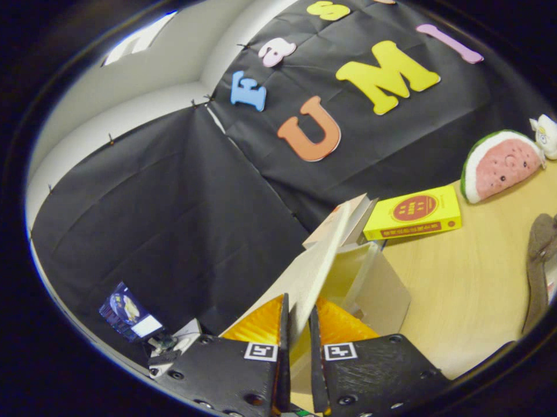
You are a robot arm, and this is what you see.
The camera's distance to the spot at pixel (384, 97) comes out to 51.8 cm.
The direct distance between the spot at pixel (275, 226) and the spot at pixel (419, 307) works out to 96.1 cm.
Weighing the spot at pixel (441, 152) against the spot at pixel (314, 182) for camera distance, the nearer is the spot at pixel (441, 152).
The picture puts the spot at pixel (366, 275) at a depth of 18.3 cm.
